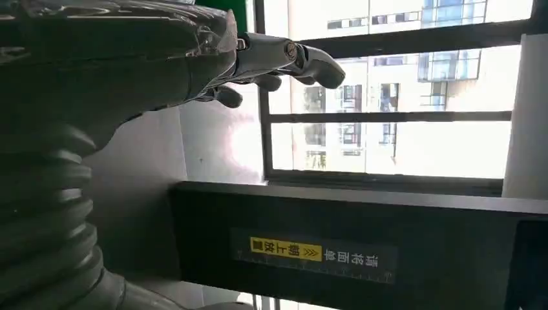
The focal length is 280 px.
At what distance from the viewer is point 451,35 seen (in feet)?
5.85

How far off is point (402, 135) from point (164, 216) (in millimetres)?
1926

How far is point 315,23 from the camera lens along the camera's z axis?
2080 millimetres

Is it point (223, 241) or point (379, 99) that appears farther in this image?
point (379, 99)

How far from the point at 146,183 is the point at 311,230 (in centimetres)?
19.6

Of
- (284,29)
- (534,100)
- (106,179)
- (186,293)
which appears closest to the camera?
(106,179)

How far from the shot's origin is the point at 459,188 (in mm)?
1832

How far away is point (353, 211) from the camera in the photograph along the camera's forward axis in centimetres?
28.9

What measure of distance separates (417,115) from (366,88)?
402mm

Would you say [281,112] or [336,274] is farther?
[281,112]

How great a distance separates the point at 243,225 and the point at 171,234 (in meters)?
0.11

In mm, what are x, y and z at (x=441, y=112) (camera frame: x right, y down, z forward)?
(1096, -297, 1857)

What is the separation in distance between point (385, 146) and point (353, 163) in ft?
0.87

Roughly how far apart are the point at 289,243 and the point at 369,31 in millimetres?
2024

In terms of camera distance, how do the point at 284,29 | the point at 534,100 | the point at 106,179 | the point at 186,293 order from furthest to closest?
the point at 284,29 → the point at 534,100 → the point at 186,293 → the point at 106,179

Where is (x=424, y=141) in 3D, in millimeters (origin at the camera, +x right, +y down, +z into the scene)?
(1016, -100, 1925)

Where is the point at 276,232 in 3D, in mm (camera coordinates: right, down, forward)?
(-2, 88, 321)

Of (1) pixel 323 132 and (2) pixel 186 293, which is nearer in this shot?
(2) pixel 186 293

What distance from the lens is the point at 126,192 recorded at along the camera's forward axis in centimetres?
28.9

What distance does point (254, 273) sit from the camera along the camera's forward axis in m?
0.34

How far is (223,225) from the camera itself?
1.129 ft

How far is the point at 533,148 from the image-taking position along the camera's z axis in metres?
1.57

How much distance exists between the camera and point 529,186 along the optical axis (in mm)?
1590
